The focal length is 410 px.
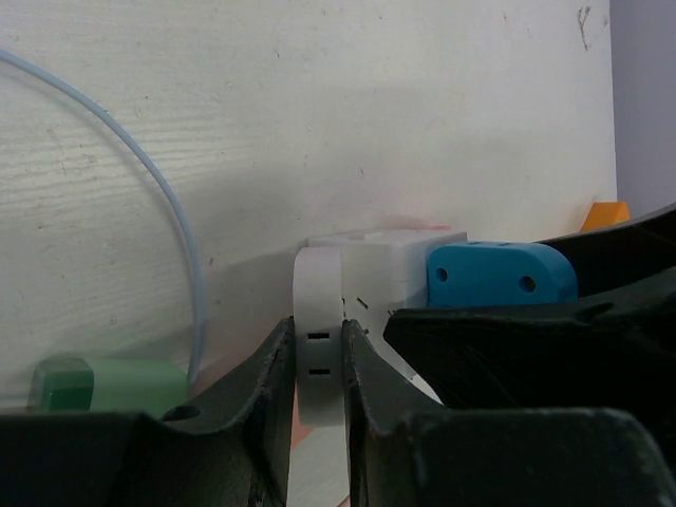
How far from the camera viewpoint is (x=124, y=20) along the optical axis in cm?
15.2

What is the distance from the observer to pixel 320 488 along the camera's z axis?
22.5cm

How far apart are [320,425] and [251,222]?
9.6 cm

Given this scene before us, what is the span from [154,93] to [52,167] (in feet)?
0.154

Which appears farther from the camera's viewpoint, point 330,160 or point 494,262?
point 330,160

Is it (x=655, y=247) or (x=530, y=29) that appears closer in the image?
(x=655, y=247)

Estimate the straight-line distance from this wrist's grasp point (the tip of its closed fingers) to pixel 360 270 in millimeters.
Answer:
35

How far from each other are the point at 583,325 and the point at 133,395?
5.40 inches

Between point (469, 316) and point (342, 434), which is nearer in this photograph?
point (469, 316)

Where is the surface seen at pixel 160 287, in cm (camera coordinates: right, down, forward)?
(-7.4, 1.2, 16.5)

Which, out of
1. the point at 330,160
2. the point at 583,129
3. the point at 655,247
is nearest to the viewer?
the point at 655,247

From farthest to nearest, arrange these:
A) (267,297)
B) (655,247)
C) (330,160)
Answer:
(330,160) > (267,297) > (655,247)

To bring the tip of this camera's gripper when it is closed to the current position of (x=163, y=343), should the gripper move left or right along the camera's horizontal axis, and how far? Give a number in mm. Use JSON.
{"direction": "left", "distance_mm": 66}

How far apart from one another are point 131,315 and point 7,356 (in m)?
0.039

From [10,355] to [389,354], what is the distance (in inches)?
5.27

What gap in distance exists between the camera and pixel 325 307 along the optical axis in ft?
0.447

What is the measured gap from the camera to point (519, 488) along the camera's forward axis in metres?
0.030

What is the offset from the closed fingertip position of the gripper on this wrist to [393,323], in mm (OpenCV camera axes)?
(26, 1, 7)

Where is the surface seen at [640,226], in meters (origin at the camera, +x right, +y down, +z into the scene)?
(0.117, -0.012, 0.162)

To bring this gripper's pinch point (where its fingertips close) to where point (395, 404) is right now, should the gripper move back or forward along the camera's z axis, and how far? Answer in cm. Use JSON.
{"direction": "back", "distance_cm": 7.3}

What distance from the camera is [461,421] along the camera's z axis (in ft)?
0.110

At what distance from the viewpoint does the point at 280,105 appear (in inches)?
7.80

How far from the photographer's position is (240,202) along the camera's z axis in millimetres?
186

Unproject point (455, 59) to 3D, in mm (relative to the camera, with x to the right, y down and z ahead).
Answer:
(79, -140, 289)

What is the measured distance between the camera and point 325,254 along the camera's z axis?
14.5 cm

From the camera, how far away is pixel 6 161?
0.433 ft

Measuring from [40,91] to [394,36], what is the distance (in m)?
0.190
